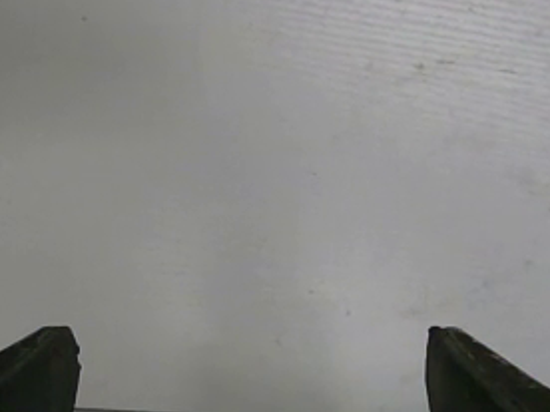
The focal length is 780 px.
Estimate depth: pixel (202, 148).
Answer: around 278mm
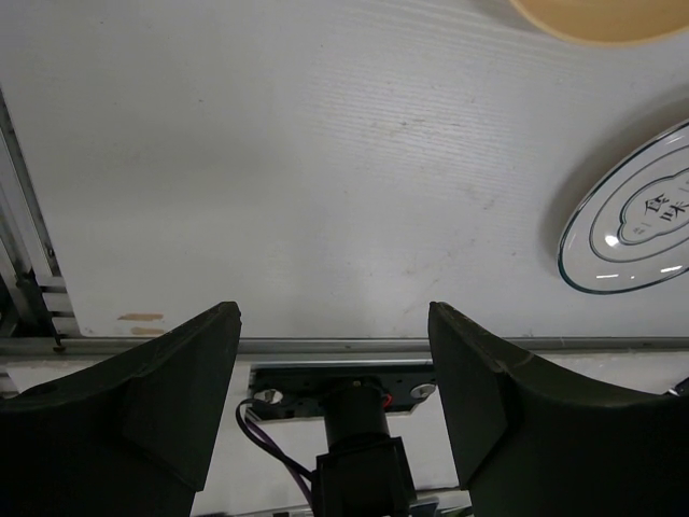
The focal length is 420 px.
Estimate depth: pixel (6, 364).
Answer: around 336mm
